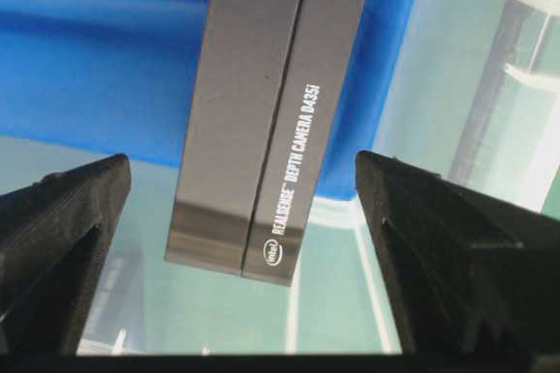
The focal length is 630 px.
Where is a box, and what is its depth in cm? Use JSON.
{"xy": [266, 89], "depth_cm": 22.9}
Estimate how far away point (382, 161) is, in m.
0.140
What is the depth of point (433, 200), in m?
0.112
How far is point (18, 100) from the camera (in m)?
0.323
